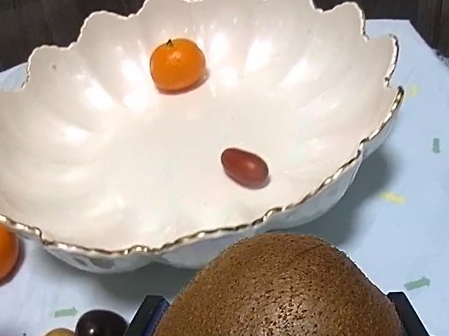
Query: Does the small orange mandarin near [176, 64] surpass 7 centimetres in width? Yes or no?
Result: No.
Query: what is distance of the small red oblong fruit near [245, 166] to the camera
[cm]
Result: ~25.0 centimetres.
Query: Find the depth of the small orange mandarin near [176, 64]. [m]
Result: ~0.321 metres.
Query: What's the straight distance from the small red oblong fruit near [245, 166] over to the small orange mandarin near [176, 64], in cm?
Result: ~12.7 centimetres.
